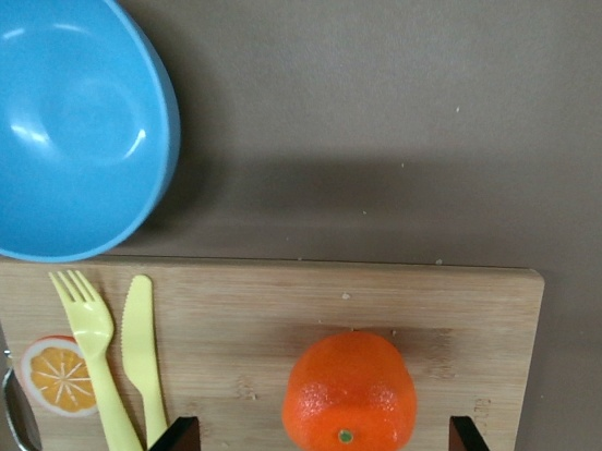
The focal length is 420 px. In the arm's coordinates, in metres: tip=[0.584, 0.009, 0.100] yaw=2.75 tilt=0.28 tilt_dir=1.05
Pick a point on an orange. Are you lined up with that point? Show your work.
Orange: pixel (350, 403)
Where the gripper would land: (340, 314)
Gap right in the picture ~ 0.008 m
Gap up in the picture ~ -0.017 m
Picture right, in the arm's axes = (cos(yaw), sin(yaw)) = (cos(2.75), sin(2.75)) = (-0.924, 0.382)
Picture up, in the arm's axes = (-sin(yaw), cos(yaw)) = (-0.382, -0.924)
Move = gap right * picture right + gap up * picture up = 0.008 * (-0.924, 0.382) + (-0.017) * (-0.382, -0.924) = (-0.001, 0.019) m
Target = tip + move = (0.584, 0.009) + (-0.001, 0.019) = (0.583, 0.028) m
Distance to move = sqrt((-0.001)**2 + 0.019**2) = 0.019 m
Lined up (within 0.02 m)? 0.019 < 0.02, so yes
